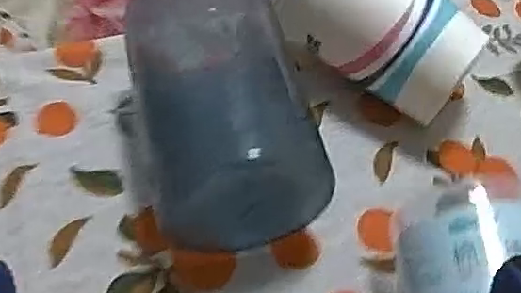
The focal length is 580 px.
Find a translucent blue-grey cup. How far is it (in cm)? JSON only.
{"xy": [239, 169], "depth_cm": 18.4}
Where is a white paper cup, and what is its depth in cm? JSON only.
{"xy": [354, 3], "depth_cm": 24.5}
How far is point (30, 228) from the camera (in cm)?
21.7
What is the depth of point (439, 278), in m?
0.170
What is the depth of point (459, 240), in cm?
17.3
